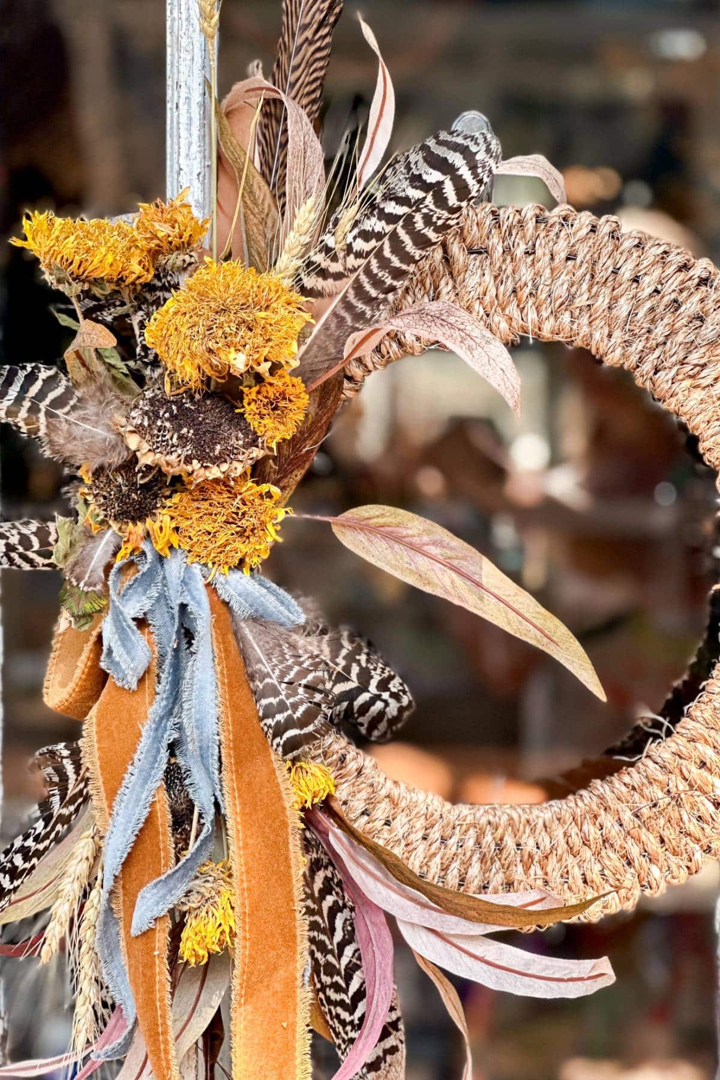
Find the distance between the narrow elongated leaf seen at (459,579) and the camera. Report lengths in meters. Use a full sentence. Relative to the camera, the narrow elongated leaf seen at (459,579) sits at a depth of 0.539 m.
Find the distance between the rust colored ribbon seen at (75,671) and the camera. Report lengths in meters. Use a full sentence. Relative to the camera, the rust colored ribbon seen at (75,671) sits at a depth of 0.561 m.
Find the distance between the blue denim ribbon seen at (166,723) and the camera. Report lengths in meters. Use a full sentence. Relative to the camera, the blue denim ribbon seen at (166,723) sits at a depth of 0.533 m.
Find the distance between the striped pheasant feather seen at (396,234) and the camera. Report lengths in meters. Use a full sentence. Relative to the camera, the striped pheasant feather seen at (396,234) sits at a depth of 0.536 m.
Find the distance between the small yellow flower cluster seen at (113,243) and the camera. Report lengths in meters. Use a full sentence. Relative to the camera, the small yellow flower cluster seen at (113,243) sits at a depth of 0.517 m.
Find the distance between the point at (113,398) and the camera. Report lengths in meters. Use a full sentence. Relative to the camera, the point at (113,398) sits at a depth of 0.544 m.
